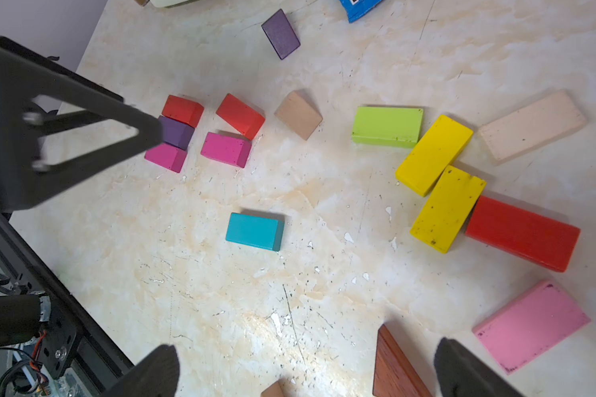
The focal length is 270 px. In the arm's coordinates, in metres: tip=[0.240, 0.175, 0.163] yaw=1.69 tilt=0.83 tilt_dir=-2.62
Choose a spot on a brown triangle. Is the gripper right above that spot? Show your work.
Brown triangle: pixel (398, 385)
Spot straight below the gripper: (376, 316)
Offset right in the picture ~ 0.017 m
Offset up in the picture ~ -0.039 m
Picture right, in the arm's axes = (cos(yaw), sin(yaw)) = (cos(1.69), sin(1.69)) = (-0.119, 0.993)
Picture up, in the arm's axes = (-sin(yaw), cos(yaw)) = (-0.993, -0.119)
Move = offset right * picture right + offset up * picture up = 0.017 * (-0.119, 0.993) + (-0.039) * (-0.993, -0.119) = (0.037, 0.022) m
New position = tip + move = (0.240, 0.175) + (0.037, 0.022) = (0.277, 0.197) m
Length of the move = sqrt(0.037**2 + 0.022**2) = 0.043 m
Lined up (within 0.02 m)? 0.043 >= 0.02, so no
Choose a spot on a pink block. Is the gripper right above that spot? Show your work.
Pink block: pixel (542, 317)
Spot straight below the gripper: (376, 316)
Offset right in the picture ~ 0.110 m
Offset up in the picture ~ 0.005 m
Picture right, in the arm's axes = (cos(yaw), sin(yaw)) = (cos(1.69), sin(1.69)) = (-0.119, 0.993)
Picture up, in the arm's axes = (-sin(yaw), cos(yaw)) = (-0.993, -0.119)
Move = offset right * picture right + offset up * picture up = 0.110 * (-0.119, 0.993) + 0.005 * (-0.993, -0.119) = (-0.018, 0.109) m
New position = tip + move = (0.240, 0.175) + (-0.018, 0.109) = (0.222, 0.284) m
Length of the move = sqrt((-0.018)**2 + 0.109**2) = 0.110 m
Lined up (within 0.02 m)? 0.110 >= 0.02, so no
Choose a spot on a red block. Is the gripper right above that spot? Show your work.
Red block: pixel (529, 235)
Spot straight below the gripper: (376, 316)
Offset right in the picture ~ 0.112 m
Offset up in the picture ~ 0.055 m
Picture right, in the arm's axes = (cos(yaw), sin(yaw)) = (cos(1.69), sin(1.69)) = (-0.119, 0.993)
Picture up, in the arm's axes = (-sin(yaw), cos(yaw)) = (-0.993, -0.119)
Move = offset right * picture right + offset up * picture up = 0.112 * (-0.119, 0.993) + 0.055 * (-0.993, -0.119) = (-0.068, 0.105) m
New position = tip + move = (0.240, 0.175) + (-0.068, 0.105) = (0.172, 0.280) m
Length of the move = sqrt((-0.068)**2 + 0.105**2) = 0.125 m
Lined up (within 0.02 m)? 0.125 >= 0.02, so no
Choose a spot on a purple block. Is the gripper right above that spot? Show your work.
Purple block: pixel (279, 30)
Spot straight below the gripper: (376, 316)
Offset right in the picture ~ -0.087 m
Offset up in the picture ~ 0.292 m
Picture right, in the arm's axes = (cos(yaw), sin(yaw)) = (cos(1.69), sin(1.69)) = (-0.119, 0.993)
Picture up, in the arm's axes = (-sin(yaw), cos(yaw)) = (-0.993, -0.119)
Move = offset right * picture right + offset up * picture up = -0.087 * (-0.119, 0.993) + 0.292 * (-0.993, -0.119) = (-0.280, -0.121) m
New position = tip + move = (0.240, 0.175) + (-0.280, -0.121) = (-0.040, 0.054) m
Length of the move = sqrt((-0.280)**2 + (-0.121)**2) = 0.305 m
Lined up (within 0.02 m)? 0.305 >= 0.02, so no
